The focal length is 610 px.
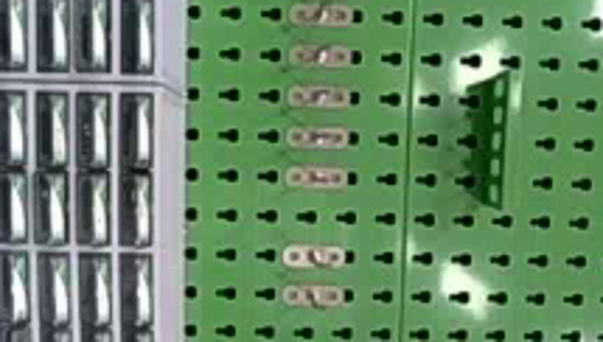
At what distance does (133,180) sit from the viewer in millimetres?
611

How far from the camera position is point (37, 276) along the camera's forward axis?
60.9 centimetres

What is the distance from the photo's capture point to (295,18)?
763mm

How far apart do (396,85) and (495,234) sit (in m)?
0.227

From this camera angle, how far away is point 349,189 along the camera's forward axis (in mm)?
769

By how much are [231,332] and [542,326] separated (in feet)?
1.331

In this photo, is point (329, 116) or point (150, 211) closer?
point (150, 211)

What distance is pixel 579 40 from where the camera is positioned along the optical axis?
771mm

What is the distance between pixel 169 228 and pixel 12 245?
0.535ft

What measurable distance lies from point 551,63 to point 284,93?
0.339 meters

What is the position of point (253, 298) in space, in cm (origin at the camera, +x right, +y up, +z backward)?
(-6.1, -16.4, -76.9)

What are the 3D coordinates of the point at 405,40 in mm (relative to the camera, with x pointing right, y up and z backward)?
(128, 161, -766)

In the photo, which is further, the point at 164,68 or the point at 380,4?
the point at 380,4

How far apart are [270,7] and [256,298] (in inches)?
14.42

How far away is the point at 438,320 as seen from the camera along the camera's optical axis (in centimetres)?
77.5

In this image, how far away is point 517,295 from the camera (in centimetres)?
77.6

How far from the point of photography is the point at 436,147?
30.30 inches

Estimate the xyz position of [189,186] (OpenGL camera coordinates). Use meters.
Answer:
(-0.142, -0.020, -0.764)

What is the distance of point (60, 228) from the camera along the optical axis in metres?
0.606

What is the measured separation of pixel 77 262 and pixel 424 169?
427 mm

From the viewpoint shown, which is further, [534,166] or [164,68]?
[534,166]
